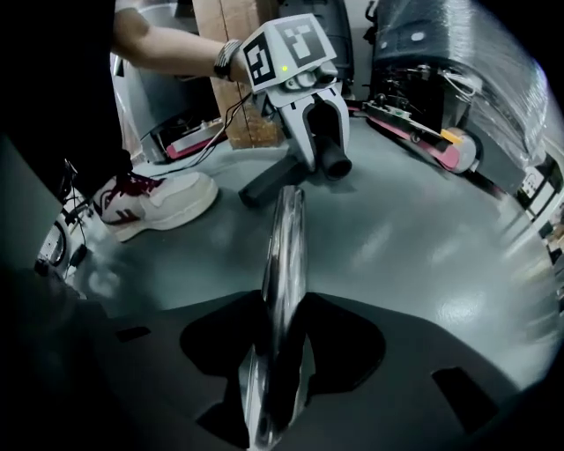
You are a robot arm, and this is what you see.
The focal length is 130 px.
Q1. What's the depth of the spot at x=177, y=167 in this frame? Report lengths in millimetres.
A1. 367 millimetres

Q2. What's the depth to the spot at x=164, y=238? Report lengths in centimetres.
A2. 17.4 centimetres

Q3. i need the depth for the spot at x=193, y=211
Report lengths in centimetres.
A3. 18.0 centimetres

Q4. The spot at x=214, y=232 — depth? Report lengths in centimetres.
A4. 17.1 centimetres

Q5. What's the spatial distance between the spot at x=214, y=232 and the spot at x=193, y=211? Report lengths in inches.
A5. 2.1 inches

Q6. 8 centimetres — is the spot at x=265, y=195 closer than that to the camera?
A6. no

